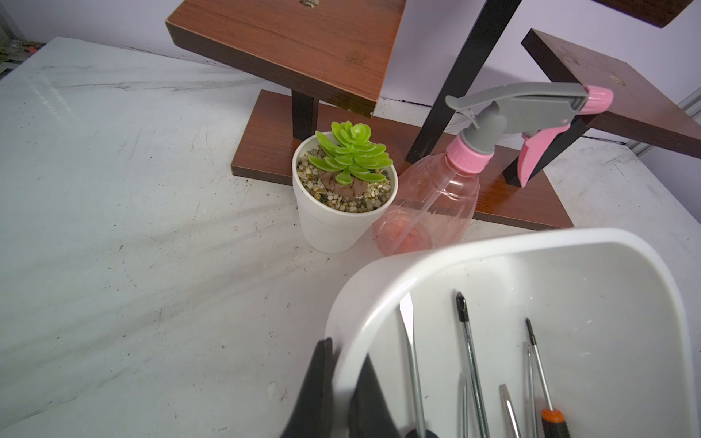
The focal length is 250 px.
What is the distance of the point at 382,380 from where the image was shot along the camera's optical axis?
0.482ft

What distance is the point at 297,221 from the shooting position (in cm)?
27.8

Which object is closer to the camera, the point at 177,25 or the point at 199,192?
the point at 177,25

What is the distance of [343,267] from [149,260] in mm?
179

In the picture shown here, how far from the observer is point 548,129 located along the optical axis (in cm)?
16.7

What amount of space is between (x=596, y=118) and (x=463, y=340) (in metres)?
0.22

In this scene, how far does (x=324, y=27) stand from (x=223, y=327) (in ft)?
0.80

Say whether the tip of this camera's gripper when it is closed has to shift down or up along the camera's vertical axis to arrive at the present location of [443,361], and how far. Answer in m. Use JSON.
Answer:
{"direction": "down", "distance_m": 0.040}

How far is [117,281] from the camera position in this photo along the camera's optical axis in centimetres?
20.8

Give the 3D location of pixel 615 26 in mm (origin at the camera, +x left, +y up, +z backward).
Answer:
(-442, 291, -401)

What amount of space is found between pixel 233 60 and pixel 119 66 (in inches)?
12.41

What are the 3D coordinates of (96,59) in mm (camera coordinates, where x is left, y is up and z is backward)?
(356, 209, -349)

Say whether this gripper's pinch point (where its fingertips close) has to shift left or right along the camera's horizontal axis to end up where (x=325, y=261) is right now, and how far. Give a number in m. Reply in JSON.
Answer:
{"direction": "left", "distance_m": 0.022}

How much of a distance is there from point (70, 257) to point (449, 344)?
31.2 cm

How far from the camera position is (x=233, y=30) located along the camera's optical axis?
173 mm

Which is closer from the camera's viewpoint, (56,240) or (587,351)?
(587,351)

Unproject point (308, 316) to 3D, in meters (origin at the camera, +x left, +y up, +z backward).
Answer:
(0.035, -0.087, -0.226)

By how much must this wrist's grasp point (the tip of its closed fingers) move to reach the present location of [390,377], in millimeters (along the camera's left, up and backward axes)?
(-27, -41, -54)

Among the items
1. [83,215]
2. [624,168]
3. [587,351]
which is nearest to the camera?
[587,351]

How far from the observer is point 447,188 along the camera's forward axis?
8.16 inches

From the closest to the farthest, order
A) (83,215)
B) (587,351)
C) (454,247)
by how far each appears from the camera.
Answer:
(454,247), (587,351), (83,215)

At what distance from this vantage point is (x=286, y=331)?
21.5cm

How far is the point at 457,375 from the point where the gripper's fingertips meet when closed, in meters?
0.11

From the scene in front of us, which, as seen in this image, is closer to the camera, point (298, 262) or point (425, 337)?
point (425, 337)

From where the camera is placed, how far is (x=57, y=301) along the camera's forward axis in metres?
0.19

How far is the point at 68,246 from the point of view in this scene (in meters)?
0.21
